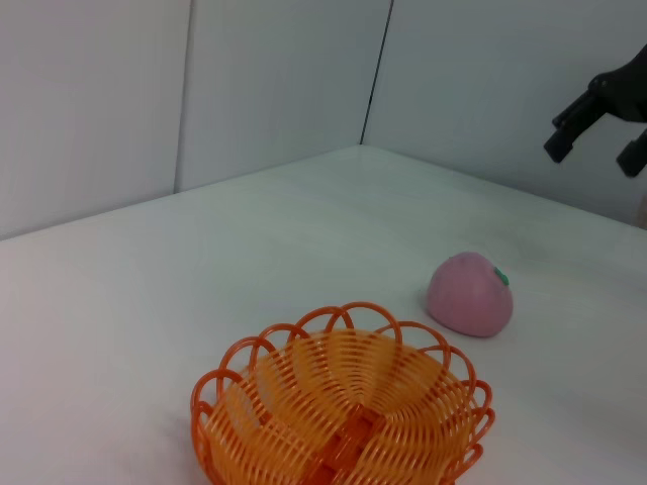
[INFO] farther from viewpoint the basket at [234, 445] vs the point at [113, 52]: The point at [113, 52]
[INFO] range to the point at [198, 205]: 22.2 inches
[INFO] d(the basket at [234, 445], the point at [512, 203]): 22.1 inches
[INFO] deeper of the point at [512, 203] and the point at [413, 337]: The point at [512, 203]
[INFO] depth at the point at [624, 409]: 15.2 inches
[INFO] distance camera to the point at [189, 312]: 15.6 inches
